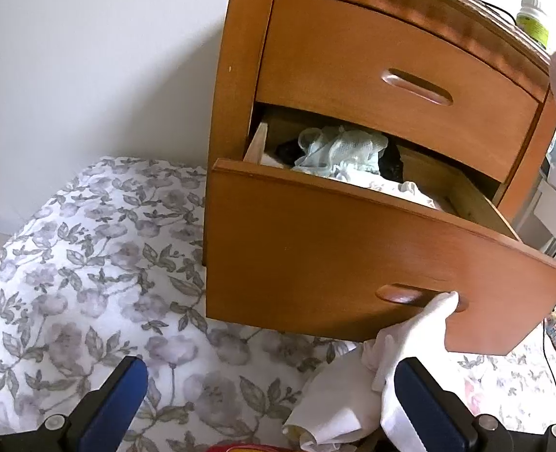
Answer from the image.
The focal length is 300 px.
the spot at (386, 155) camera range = 42.0 cm.
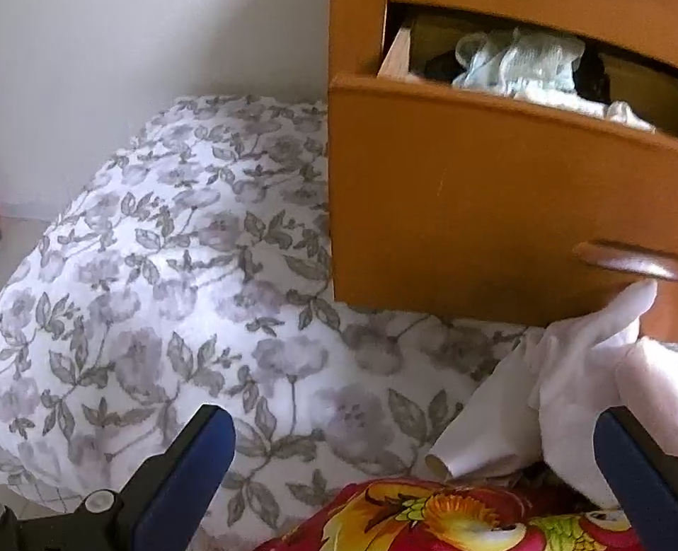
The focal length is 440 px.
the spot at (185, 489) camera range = 8.5 cm.
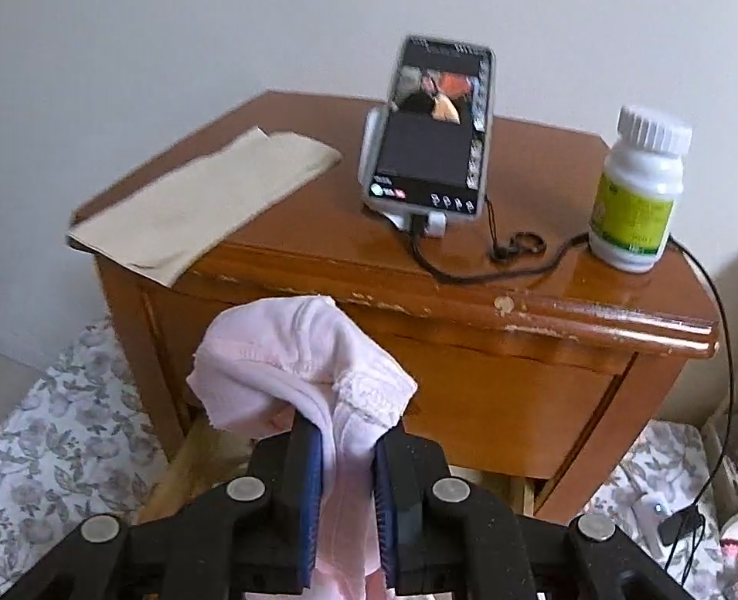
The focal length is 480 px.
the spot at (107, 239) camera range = 28.2 cm.
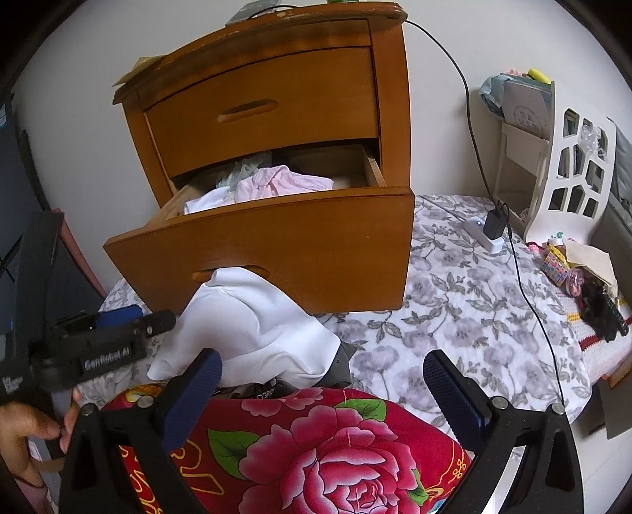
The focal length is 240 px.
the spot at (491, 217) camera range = 44.9 cm.
